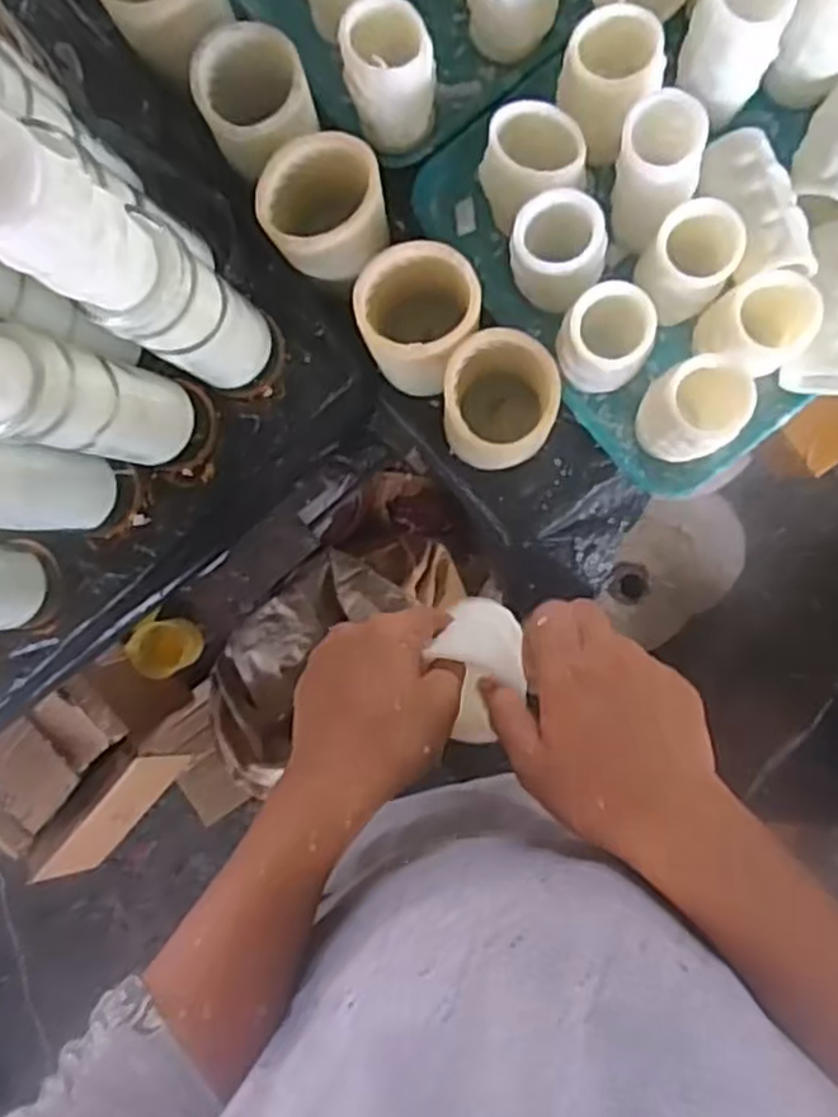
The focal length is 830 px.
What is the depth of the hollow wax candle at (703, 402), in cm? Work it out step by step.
Edge pixels: (638, 408), (755, 408)
True size ~ 8.6 cm
Size in pixels = 755 - 638 = 117 px
Depth = focal length * true size / size in pixels = 830 * 8.6 / 117 = 61.0 cm
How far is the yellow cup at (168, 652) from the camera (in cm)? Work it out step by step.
Edge pixels: (123, 648), (204, 648)
True size ~ 10.8 cm
Size in pixels = 204 - 123 = 81 px
Depth = focal length * true size / size in pixels = 830 * 10.8 / 81 = 110.7 cm
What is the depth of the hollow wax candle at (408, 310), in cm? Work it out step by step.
Edge pixels: (416, 240), (416, 398)
True size ~ 12.1 cm
Size in pixels = 398 - 240 = 158 px
Depth = focal length * true size / size in pixels = 830 * 12.1 / 158 = 63.6 cm
